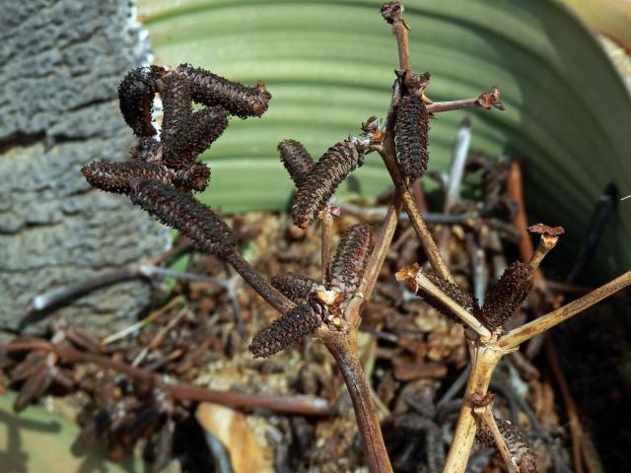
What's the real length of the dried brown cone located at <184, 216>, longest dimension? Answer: 26 mm
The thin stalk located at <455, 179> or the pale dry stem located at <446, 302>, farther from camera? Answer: The thin stalk
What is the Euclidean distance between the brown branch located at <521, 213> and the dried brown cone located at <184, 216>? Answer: 204 mm
